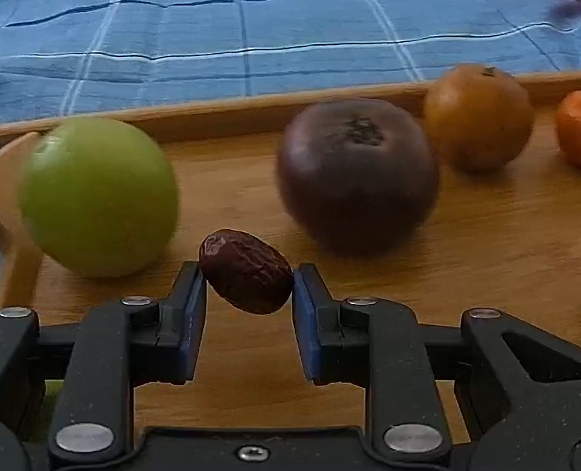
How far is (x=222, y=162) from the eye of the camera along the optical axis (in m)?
0.266

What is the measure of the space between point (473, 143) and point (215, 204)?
0.118 metres

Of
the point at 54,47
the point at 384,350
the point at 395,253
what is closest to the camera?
the point at 384,350

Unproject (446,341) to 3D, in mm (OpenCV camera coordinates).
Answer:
(28, 20, 98)

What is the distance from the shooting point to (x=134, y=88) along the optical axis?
0.330 metres

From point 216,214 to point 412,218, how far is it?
83 mm

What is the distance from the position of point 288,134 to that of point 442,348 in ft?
0.438

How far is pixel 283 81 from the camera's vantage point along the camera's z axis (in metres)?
0.337

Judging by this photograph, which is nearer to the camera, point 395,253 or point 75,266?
point 75,266

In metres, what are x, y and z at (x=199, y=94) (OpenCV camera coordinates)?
(-0.055, -0.084, 0.326)

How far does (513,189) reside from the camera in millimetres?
247

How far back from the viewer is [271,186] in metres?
0.253

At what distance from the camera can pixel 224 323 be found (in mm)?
197

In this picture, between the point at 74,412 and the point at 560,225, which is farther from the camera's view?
the point at 560,225

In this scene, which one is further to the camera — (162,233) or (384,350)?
(162,233)

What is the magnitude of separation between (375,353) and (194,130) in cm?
21.0

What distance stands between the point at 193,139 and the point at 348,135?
10.3 cm

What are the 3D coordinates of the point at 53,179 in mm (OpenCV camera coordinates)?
(-81, -18, 180)

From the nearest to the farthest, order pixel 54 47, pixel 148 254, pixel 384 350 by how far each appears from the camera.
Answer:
1. pixel 384 350
2. pixel 148 254
3. pixel 54 47

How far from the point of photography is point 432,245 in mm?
225

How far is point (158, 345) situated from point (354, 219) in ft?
0.385

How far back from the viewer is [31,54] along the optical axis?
36.0cm

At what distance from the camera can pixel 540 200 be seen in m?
0.242
